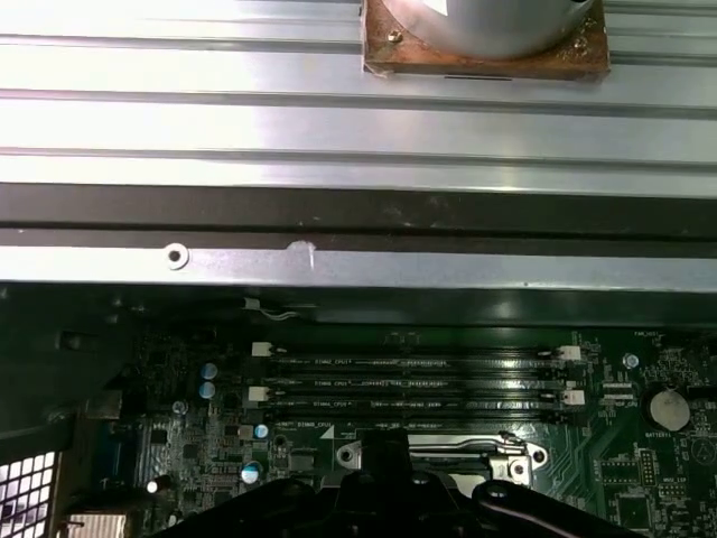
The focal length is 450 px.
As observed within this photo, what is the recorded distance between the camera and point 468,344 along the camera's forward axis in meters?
0.228

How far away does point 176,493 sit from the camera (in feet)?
0.689

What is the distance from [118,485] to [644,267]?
0.231 m

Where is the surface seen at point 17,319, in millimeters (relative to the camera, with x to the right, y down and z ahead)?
(-90, 12, 116)

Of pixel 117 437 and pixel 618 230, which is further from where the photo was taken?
pixel 117 437

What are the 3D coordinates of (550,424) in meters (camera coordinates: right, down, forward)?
(0.097, 0.075, 0.222)

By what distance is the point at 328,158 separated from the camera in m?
0.272

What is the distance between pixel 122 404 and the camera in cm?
19.6

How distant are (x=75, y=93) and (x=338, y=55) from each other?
6.53 inches

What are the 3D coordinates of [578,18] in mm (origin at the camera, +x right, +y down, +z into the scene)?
(139, -161, 275)

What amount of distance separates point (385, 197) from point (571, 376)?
0.571 feet

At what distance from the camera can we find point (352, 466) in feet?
0.705

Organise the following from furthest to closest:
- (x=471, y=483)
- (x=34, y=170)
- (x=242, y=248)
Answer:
(x=34, y=170), (x=471, y=483), (x=242, y=248)

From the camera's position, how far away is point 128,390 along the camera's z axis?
203 mm

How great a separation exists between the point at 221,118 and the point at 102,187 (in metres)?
0.211

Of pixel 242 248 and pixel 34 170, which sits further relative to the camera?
pixel 34 170

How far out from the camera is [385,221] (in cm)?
8.3

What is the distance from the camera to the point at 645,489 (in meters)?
0.217

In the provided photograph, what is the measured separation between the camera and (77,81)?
0.896 ft

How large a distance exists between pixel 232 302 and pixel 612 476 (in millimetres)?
202

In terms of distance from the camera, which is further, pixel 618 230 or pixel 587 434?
pixel 587 434

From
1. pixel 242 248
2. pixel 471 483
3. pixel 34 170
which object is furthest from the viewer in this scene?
pixel 34 170

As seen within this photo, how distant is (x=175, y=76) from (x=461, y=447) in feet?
0.902
